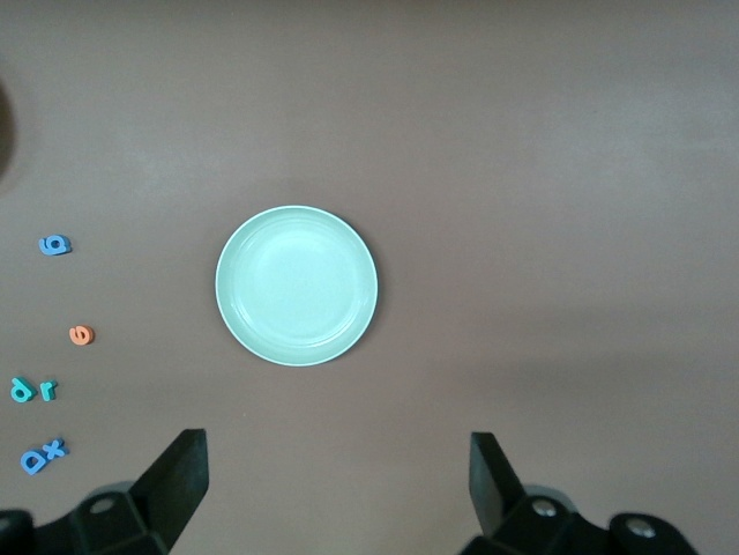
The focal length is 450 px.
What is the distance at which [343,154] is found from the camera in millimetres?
549

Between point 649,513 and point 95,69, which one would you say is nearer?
point 95,69

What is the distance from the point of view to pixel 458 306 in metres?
0.571

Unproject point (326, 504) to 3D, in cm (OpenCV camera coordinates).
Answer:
(-6.3, 30.9, 61.1)

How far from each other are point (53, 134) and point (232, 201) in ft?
0.780

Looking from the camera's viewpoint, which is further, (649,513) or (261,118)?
(649,513)

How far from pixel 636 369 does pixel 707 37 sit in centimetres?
40.9

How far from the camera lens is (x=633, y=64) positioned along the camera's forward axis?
0.529m

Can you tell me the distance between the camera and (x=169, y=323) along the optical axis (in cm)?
58.1

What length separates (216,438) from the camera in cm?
60.1

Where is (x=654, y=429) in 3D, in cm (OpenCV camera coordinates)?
(37.3, 19.9, 58.7)

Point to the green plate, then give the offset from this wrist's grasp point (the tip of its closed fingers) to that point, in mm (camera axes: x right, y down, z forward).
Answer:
[297, 286], offset (-84, -51, 403)

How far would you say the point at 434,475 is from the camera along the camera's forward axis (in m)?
0.601

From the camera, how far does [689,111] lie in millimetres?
534

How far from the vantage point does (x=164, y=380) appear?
592mm

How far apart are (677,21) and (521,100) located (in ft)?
0.656

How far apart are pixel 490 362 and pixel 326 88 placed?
40.0cm

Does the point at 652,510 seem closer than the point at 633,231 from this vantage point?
No
